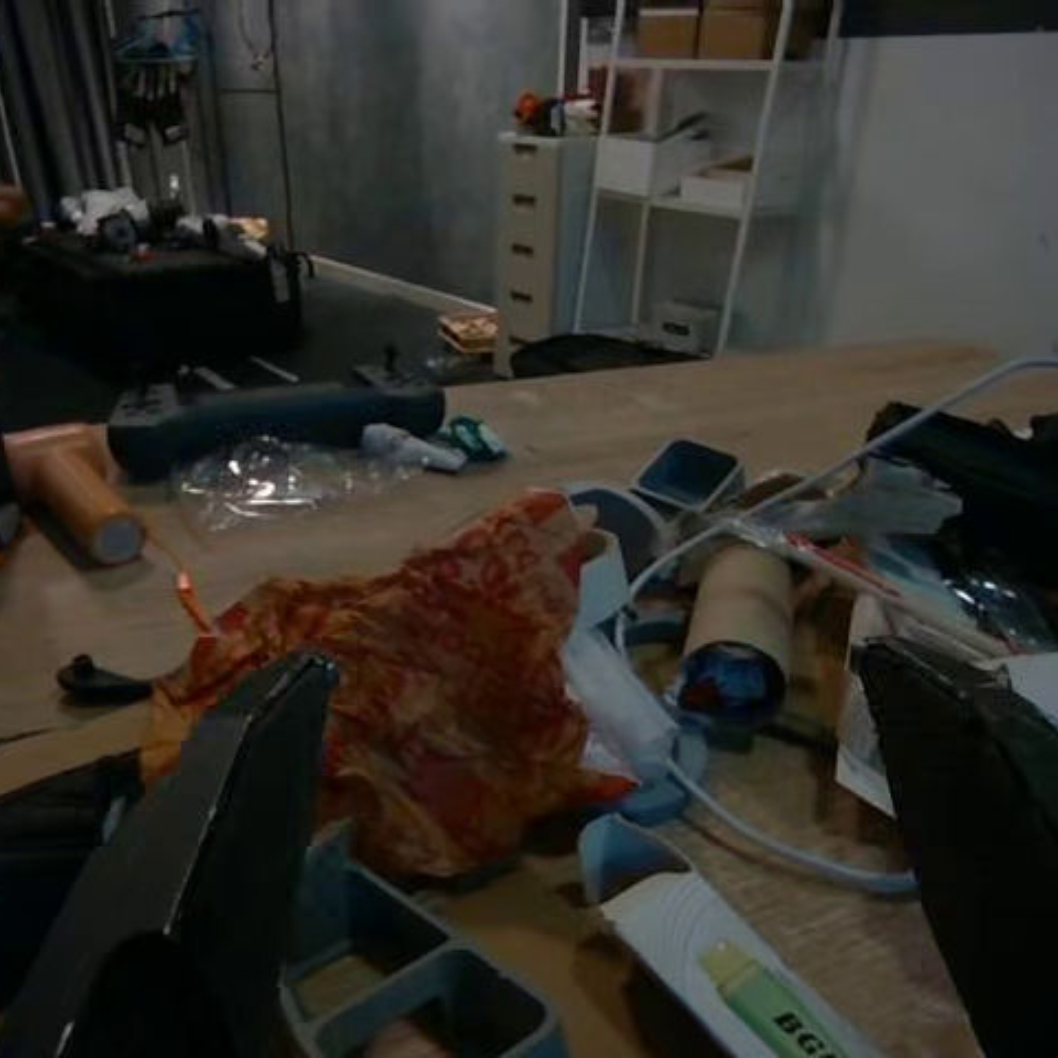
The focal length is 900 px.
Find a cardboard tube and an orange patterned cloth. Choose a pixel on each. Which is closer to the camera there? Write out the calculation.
Cardboard tube: pixel (737, 629), depth ≈ 32.6 cm
Orange patterned cloth: pixel (422, 673), depth ≈ 27.8 cm
Compare the depths: 27.8 < 32.6
Closer: orange patterned cloth
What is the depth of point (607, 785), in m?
0.28
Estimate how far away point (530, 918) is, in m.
0.26
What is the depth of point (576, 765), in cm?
26.5
